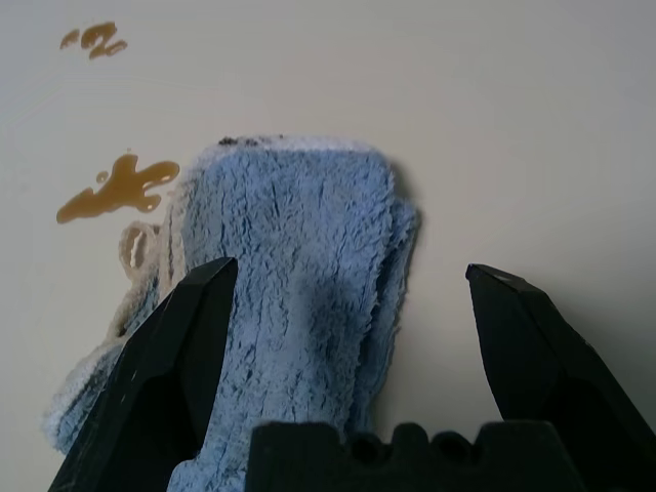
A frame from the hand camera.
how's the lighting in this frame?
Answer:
Dim and soft, with dark gripper fingers
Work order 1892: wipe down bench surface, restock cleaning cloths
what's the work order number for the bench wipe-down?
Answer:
The work order number is 1892.
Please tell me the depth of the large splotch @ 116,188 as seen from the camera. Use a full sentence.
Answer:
In camera coordinates, the large splotch @ 116,188 has a depth of 23.0 centimetres.
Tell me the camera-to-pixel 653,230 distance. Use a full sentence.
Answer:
From the lens, pixel 653,230 is about 14.2 centimetres away.
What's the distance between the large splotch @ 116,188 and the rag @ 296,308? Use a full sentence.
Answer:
Measured point to point, the large splotch @ 116,188 and the rag @ 296,308 are 14.2 centimetres apart.
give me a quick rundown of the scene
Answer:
A fluffy blue cloth with whitish edging and a cord loop lies on a pale surface, with brownish liquid splotches to its upper left. Black gripper fingers come in from the bottom of the frame, and the one on the left overlaps the cloth.
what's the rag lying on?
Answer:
A plain, pale flat surface
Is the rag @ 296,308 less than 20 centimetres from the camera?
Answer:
Yes.
